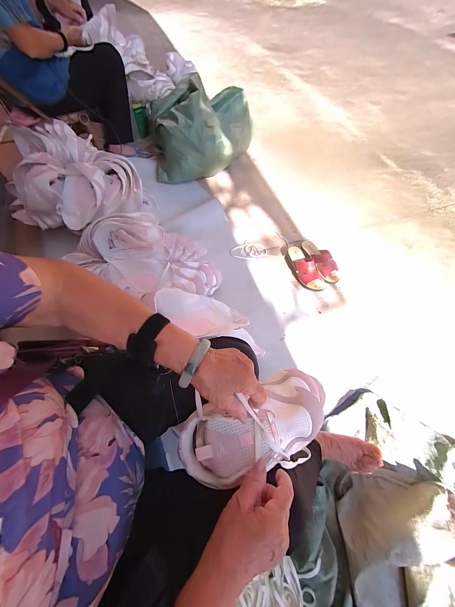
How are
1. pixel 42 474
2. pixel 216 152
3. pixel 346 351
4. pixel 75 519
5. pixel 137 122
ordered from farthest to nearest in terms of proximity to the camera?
pixel 137 122 > pixel 216 152 > pixel 346 351 > pixel 75 519 > pixel 42 474

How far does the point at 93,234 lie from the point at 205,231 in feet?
1.58

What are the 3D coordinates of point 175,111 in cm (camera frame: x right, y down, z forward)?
(-23.5, -87.4, 105.7)

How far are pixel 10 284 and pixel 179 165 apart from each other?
107.4cm

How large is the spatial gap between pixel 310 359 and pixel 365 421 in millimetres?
232

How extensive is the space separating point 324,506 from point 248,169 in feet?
4.73

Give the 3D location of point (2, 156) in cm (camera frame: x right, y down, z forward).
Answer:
(-127.0, -83.2, 131.5)

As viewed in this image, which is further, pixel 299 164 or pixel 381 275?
pixel 299 164

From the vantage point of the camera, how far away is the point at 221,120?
3.941 ft

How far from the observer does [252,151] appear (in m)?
1.36

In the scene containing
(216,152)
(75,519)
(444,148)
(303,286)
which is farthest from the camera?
(444,148)

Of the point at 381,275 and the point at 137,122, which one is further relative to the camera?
the point at 137,122

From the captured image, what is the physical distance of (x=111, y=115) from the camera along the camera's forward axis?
1.11m

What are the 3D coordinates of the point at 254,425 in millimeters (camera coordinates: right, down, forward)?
(39, 176, 336)

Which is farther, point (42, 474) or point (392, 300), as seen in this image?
point (392, 300)

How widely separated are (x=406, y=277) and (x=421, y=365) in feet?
1.22

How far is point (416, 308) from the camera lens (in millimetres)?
889

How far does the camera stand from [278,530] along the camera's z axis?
0.765 feet

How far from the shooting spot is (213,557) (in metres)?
0.23

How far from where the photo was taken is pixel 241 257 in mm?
998

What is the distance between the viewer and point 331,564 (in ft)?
1.69

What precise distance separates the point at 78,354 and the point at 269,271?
2.484ft

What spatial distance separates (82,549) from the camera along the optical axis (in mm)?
229
